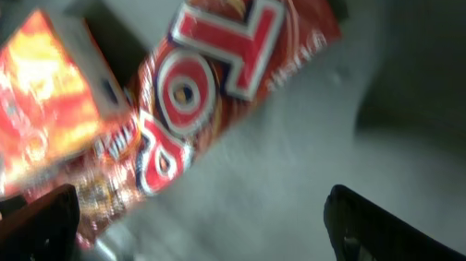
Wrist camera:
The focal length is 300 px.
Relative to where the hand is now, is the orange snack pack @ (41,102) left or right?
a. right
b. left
b
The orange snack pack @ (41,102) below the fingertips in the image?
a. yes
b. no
b
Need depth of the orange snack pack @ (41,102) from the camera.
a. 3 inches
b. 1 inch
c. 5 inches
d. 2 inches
c
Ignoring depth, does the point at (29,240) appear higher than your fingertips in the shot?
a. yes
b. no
b
